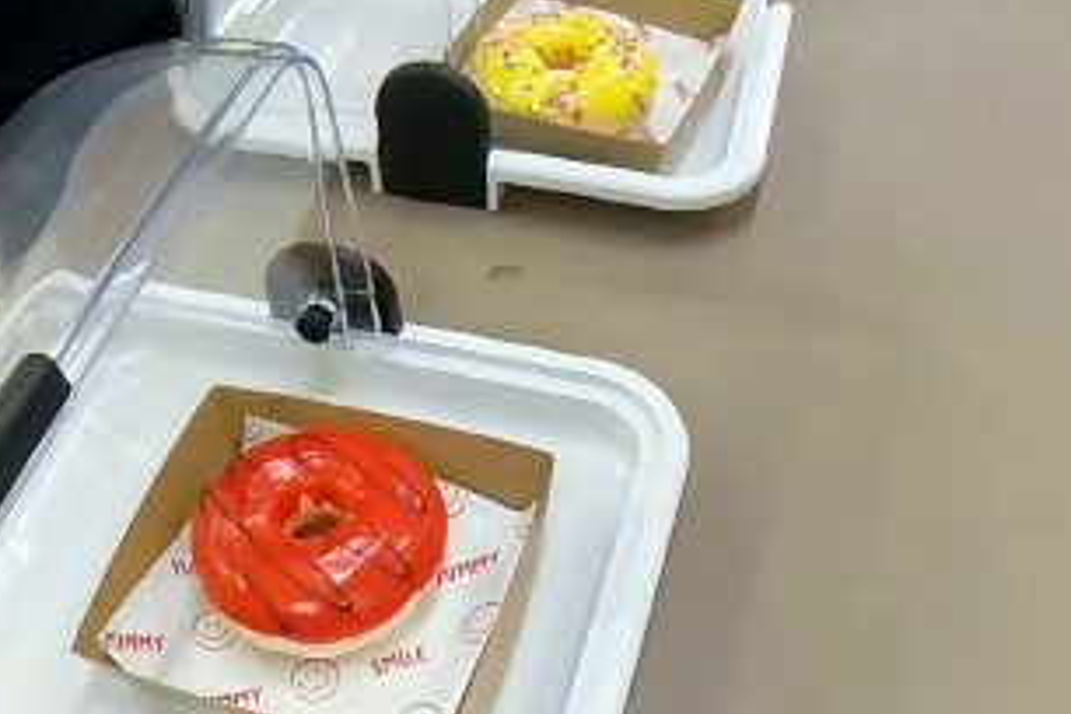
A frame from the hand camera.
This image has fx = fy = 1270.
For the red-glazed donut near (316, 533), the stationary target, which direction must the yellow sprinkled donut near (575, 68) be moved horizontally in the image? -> left
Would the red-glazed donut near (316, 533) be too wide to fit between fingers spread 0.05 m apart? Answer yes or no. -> yes
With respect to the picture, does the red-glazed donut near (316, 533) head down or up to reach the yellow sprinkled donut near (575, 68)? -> up
